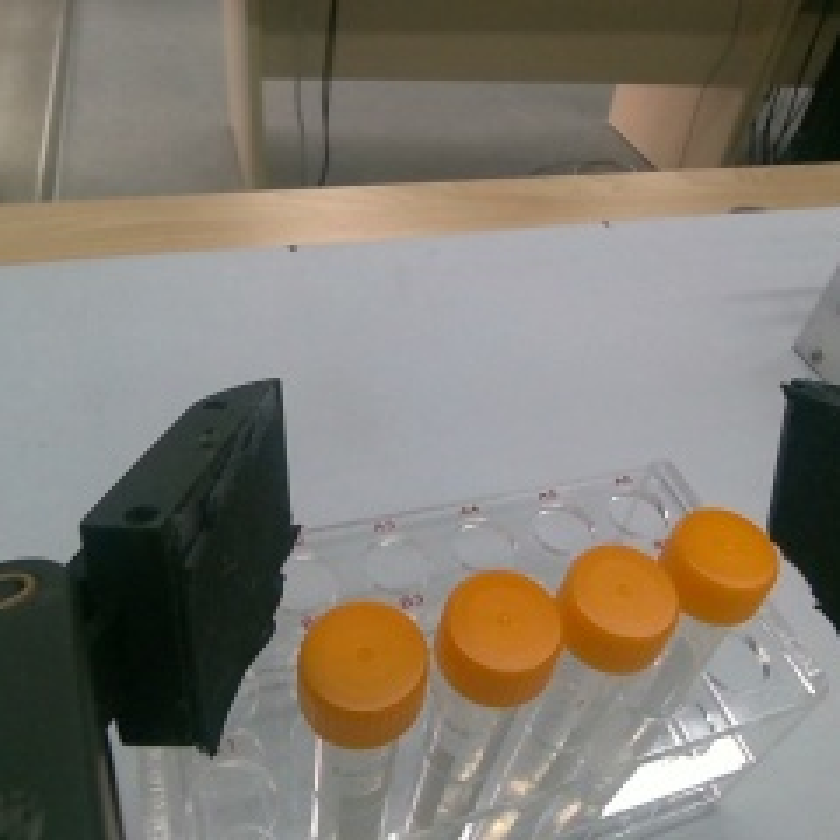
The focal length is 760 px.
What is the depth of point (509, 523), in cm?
20.7
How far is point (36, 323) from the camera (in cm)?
34.6
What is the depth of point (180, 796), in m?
0.15
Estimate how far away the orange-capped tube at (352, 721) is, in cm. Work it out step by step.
True size ~ 1.6 cm
Opposite edges: (309, 721), (411, 721)
Size in pixels = 411 - 309 = 102 px
Depth = focal length * true size / size in pixels = 760 * 1.6 / 102 = 11.9 cm
